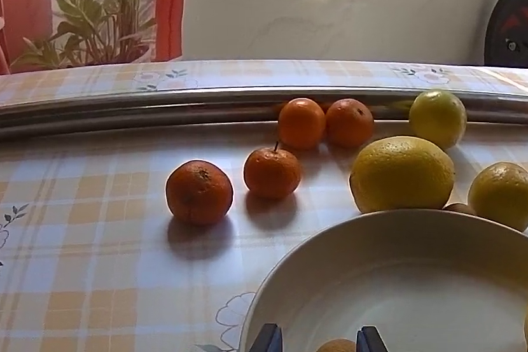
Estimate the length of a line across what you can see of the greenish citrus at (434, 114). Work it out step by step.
Actual size ≈ 4.7 cm
Opposite edges: (412, 103), (465, 130)
Size in the image = √((465 - 412)² + (130 - 103)²) = 59 px
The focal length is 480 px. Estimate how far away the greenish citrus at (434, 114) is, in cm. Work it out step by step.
Distance = focal length × actual size / size in the image = 480 × 4.7 / 59 = 38.2 cm
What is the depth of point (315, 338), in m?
0.218
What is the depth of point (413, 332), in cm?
22.9
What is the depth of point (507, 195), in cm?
27.7
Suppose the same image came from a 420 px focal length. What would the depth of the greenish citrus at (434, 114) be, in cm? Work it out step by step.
Distance = focal length × actual size / size in the image = 420 × 4.7 / 59 = 33.5 cm
